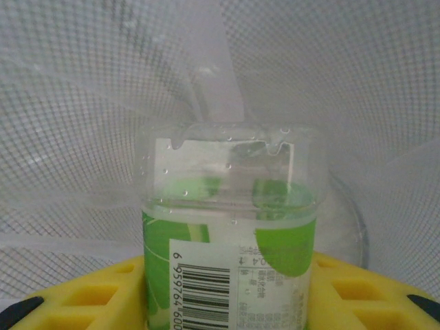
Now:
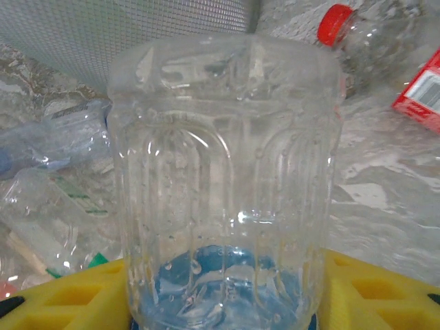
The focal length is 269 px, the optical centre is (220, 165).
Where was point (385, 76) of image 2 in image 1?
out of view
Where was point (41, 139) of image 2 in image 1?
out of view
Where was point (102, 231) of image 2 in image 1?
out of view
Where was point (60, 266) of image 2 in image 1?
out of view
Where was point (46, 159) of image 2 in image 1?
out of view
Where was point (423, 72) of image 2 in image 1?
out of view
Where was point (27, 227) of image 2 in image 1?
out of view
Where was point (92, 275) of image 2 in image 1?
on the gripper
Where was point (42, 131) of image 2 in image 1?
out of view
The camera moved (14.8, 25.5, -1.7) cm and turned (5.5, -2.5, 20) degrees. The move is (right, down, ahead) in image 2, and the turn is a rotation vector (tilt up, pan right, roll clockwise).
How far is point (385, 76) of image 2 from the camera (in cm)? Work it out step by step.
Match in image 1: out of view, so can't triangulate
Depth ~ 22.9 cm
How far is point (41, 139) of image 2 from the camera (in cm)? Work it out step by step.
Match in image 1: out of view, so can't triangulate
Depth ~ 26.5 cm
